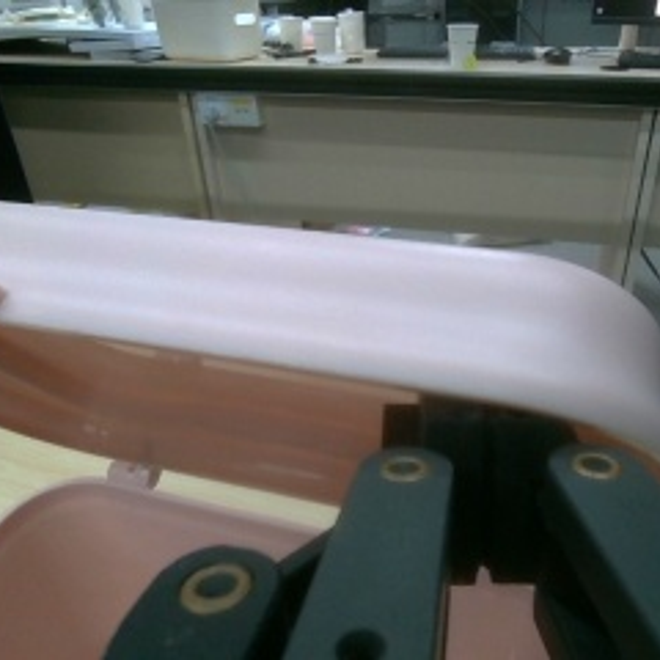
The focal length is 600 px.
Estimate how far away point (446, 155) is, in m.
1.499
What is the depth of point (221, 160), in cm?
160.3
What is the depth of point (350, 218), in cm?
162.0
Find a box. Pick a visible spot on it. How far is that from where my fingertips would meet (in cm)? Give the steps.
Where the fingertips would meet: at (459, 376), depth ≈ 11.2 cm
Box: at (207, 28), depth ≈ 142.8 cm
Ahead = object depth - fingertip depth = 142.8 - 11.2 = 131.6 cm
Right of the fingertips ≈ -49.9 cm
Down from the fingertips ≈ -74.0 cm
Total distance = √(ahead² + right² + down²) = √(131.6² + (-49.9)² + (-74.0)²) = 159.0 cm
